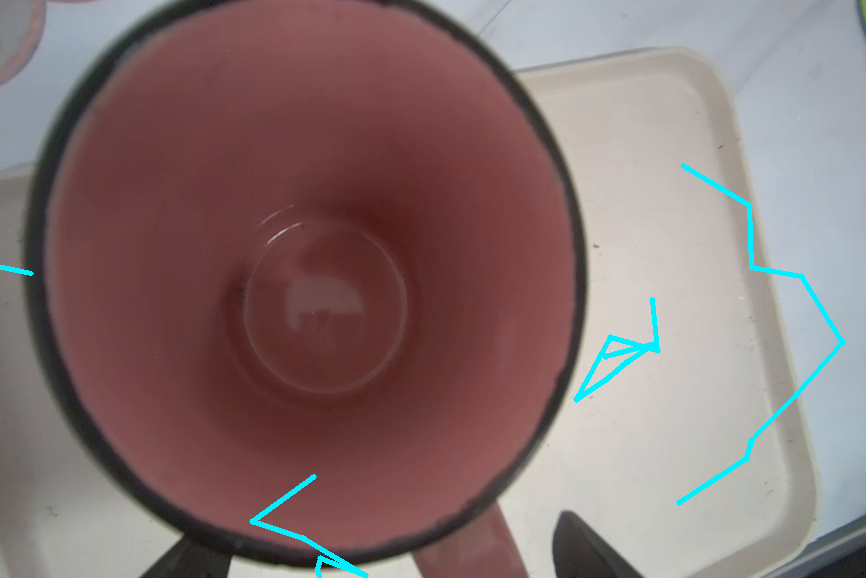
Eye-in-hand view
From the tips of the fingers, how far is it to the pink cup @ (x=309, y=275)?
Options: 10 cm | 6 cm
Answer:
10 cm
